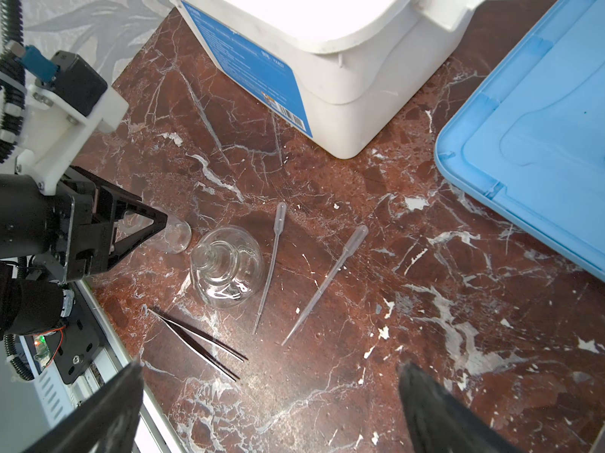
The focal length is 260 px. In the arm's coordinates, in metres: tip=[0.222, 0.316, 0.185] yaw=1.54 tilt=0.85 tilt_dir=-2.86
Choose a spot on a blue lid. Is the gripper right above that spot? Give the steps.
Blue lid: at (538, 147)
Where the gripper would land: (325, 341)
Gap right in the picture ≈ 0.206 m
Gap up in the picture ≈ 0.158 m
Picture right, in the arm's axes = (cos(yaw), sin(yaw)) = (cos(1.54), sin(1.54)) = (0.031, 1.000)
Picture up, in the arm's axes = (-sin(yaw), cos(yaw)) = (-1.000, 0.031)
Move = gap right * picture right + gap up * picture up = 0.206 * (0.031, 1.000) + 0.158 * (-1.000, 0.031) = (-0.152, 0.211) m
New position = tip + move = (0.222, 0.316) + (-0.152, 0.211) = (0.070, 0.527) m
Length of the move = sqrt((-0.152)^2 + 0.211^2) = 0.260 m
Lined up (within 0.02 m)? 0.260 >= 0.02, so no
